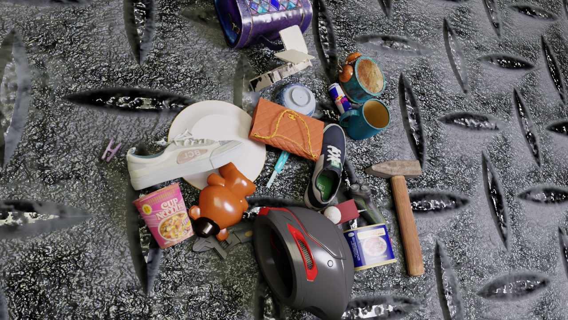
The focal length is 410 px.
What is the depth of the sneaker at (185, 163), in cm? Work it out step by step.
Edge pixels: (129, 175), (243, 143)
True size across the view ≈ 24.3 cm
Apparent size = √((243 - 129)² + (175 - 143)²) = 118 px
Depth = focal length × true size / apparent size = 410 × 24.3 / 118 = 84.4 cm
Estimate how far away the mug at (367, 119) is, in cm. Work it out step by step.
Edge pixels: (346, 130), (388, 109)
True size across the view ≈ 12.2 cm
Apparent size = √((388 - 346)² + (130 - 109)²) = 47 px
Depth = focal length × true size / apparent size = 410 × 12.2 / 47 = 106.4 cm
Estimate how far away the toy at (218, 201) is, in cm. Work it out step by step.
Edge pixels: (238, 169), (198, 236)
True size across the view ≈ 16.2 cm
Apparent size = √((238 - 198)² + (236 - 169)²) = 78 px
Depth = focal length × true size / apparent size = 410 × 16.2 / 78 = 85.2 cm
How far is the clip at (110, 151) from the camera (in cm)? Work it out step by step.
Edge pixels: (113, 138), (102, 160)
True size across the view ≈ 4.9 cm
Apparent size = √((113 - 102)² + (160 - 138)²) = 25 px
Depth = focal length × true size / apparent size = 410 × 4.9 / 25 = 80.4 cm
